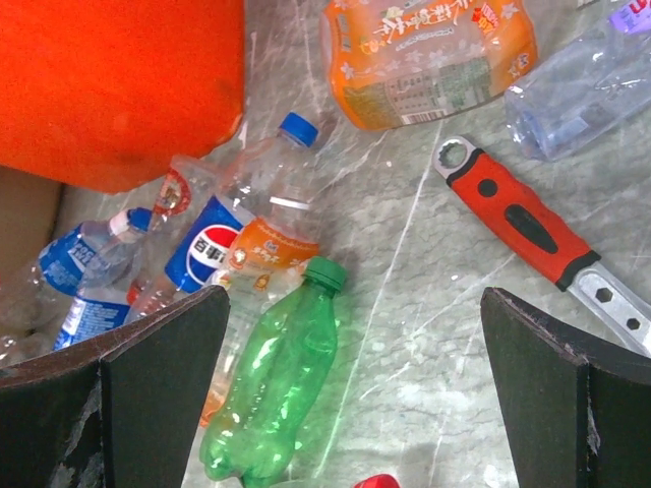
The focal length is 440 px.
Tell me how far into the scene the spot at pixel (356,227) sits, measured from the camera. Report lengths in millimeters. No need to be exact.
approx. 351 mm
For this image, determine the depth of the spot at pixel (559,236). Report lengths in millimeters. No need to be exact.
approx. 248 mm
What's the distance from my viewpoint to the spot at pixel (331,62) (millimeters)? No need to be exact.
approx. 313 mm
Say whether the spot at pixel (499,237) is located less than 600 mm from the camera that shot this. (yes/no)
yes
